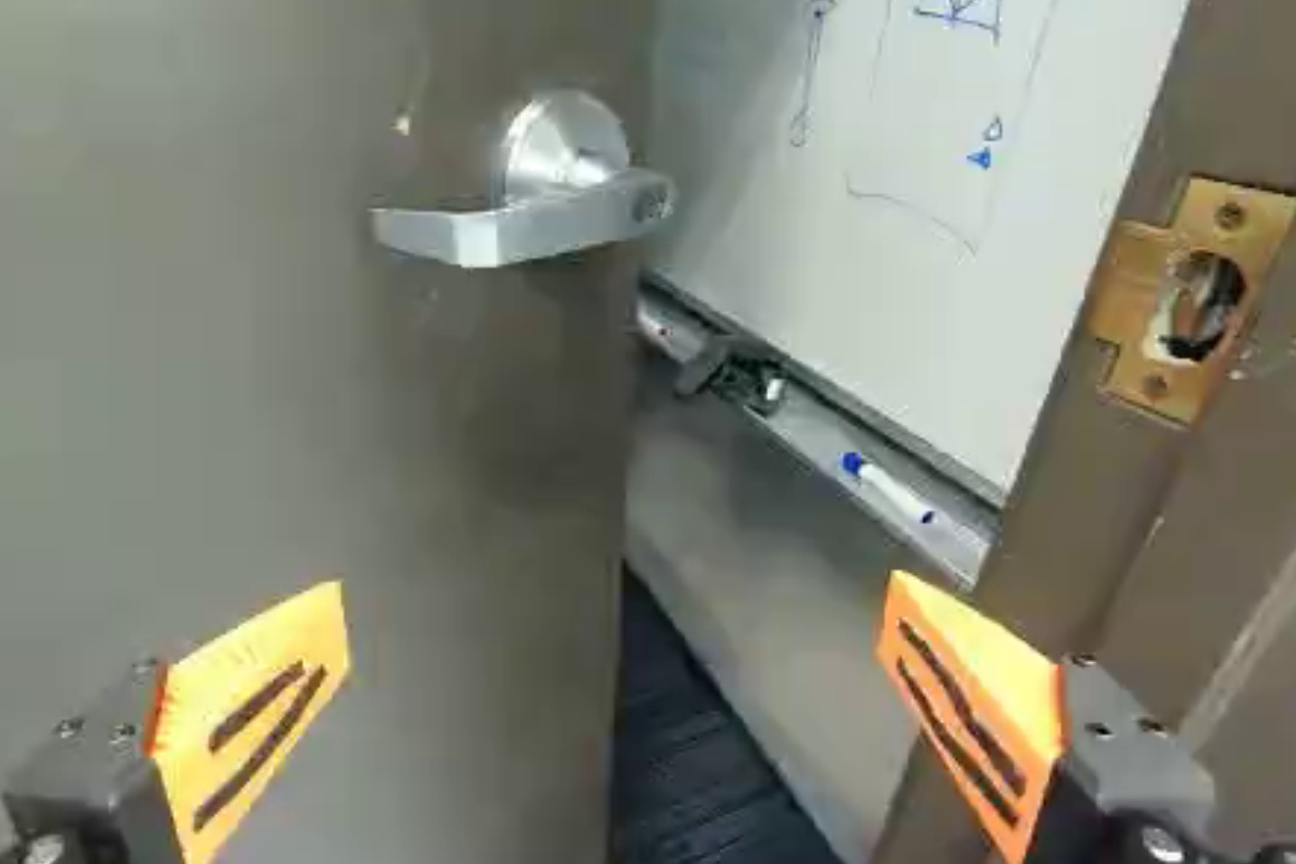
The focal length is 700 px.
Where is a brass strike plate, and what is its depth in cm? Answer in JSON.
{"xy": [1176, 286], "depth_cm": 22.4}
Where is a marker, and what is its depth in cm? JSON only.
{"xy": [856, 465], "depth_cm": 74.8}
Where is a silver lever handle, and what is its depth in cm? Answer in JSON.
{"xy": [542, 163], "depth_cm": 35.6}
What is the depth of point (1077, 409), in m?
0.252
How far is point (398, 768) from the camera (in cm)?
47.9
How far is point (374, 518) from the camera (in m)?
0.384
